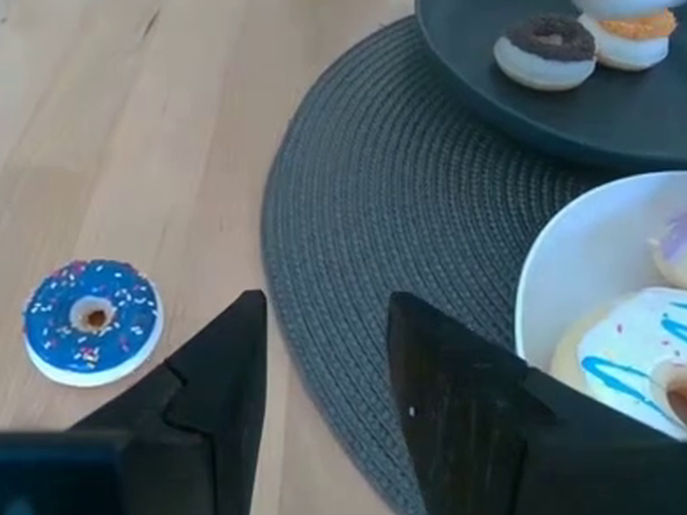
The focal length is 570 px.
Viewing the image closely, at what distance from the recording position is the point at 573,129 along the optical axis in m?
0.293

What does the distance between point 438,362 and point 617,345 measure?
0.130m

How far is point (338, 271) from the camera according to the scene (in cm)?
23.5

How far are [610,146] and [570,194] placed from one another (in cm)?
2.6

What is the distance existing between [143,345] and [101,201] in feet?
0.276

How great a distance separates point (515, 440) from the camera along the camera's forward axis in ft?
0.215

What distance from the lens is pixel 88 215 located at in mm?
236

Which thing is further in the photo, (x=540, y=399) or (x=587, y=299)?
(x=587, y=299)

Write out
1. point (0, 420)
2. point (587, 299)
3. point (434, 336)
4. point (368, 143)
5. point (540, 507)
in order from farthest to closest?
point (368, 143), point (587, 299), point (0, 420), point (434, 336), point (540, 507)

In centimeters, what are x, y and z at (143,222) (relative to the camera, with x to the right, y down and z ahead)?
(-8.6, -1.5, 23.7)

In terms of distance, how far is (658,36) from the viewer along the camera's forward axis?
0.314 m

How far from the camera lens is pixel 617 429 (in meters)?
0.066

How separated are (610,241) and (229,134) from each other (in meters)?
0.175

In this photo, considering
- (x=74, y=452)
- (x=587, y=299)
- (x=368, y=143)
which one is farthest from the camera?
(x=368, y=143)

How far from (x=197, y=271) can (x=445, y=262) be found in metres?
0.102

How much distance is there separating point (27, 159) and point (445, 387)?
0.241m

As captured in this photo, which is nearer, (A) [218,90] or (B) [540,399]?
(B) [540,399]

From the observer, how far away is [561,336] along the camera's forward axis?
0.206m

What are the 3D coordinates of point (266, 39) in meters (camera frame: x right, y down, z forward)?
(-0.045, -0.126, 0.324)

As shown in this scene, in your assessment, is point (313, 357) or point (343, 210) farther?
point (343, 210)

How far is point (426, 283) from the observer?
236mm

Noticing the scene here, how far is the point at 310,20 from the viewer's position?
1.111 feet

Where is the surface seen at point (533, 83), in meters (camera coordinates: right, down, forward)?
(0.095, -0.089, 0.301)
